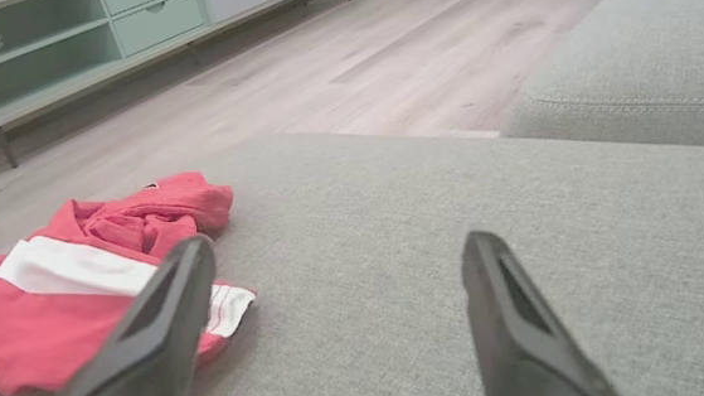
### Is point <292, 189> farther from the camera than point <200, 69>, or is it the other way around?
point <200, 69>

### Which is the far one, point <646, 96> or point <5, 96>?
point <5, 96>

### Say the depth of point <236, 358>. In inches, please. Just the number.
11.1

